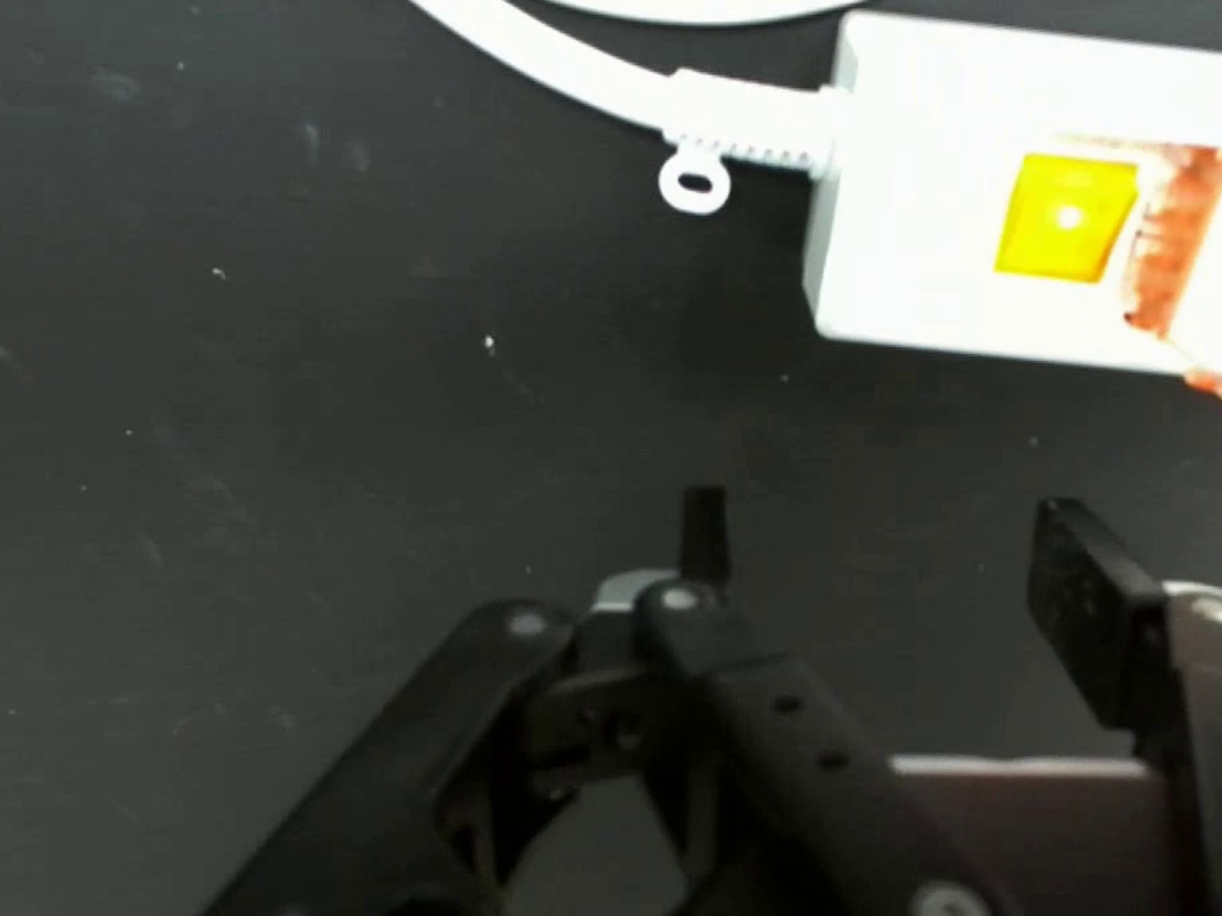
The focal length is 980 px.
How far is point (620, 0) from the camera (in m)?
0.178
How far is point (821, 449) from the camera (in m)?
0.231
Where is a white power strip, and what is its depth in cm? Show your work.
Pixel: (932, 257)
Opposite edges: (926, 347), (984, 25)
Apparent span = sqrt((984 - 926)**2 + (347 - 25)**2) = 327 px
True span ~ 5.8 cm
Distance from the camera = focal length * true span / apparent span = 980 * 5.8 / 327 = 17.4 cm
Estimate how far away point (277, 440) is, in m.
0.233
